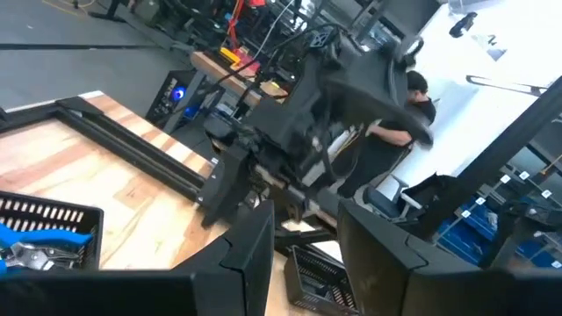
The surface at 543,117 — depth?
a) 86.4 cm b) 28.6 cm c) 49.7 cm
c)
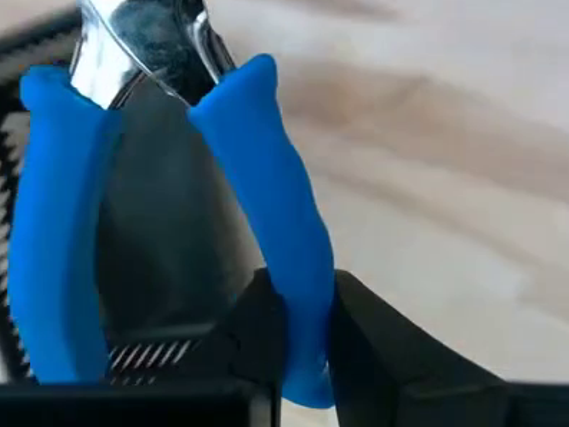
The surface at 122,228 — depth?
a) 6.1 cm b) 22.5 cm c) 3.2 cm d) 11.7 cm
b)
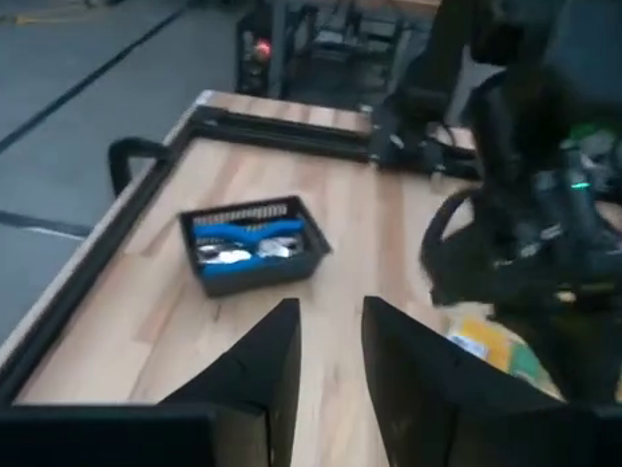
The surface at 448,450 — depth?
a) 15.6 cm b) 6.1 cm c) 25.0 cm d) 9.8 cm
b)
